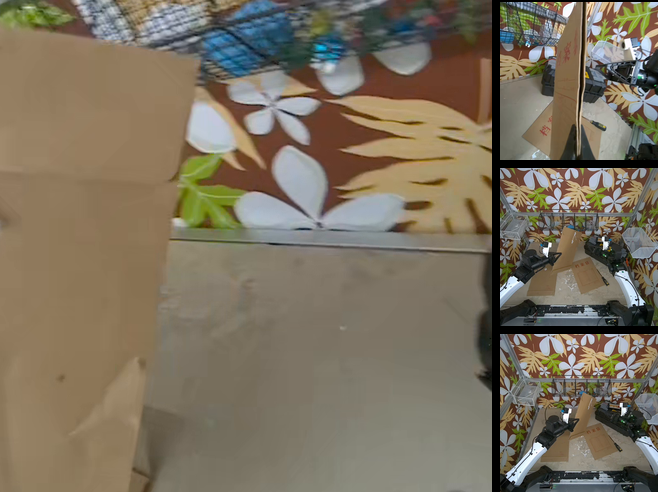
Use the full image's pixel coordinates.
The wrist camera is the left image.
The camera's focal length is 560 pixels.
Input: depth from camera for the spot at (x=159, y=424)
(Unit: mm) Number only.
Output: 582
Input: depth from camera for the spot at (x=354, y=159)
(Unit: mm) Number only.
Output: 610
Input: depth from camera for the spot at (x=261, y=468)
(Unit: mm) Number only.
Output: 506
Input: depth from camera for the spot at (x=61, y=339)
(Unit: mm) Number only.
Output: 213
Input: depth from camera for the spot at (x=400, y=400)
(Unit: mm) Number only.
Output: 500
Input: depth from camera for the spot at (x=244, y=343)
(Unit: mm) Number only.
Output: 610
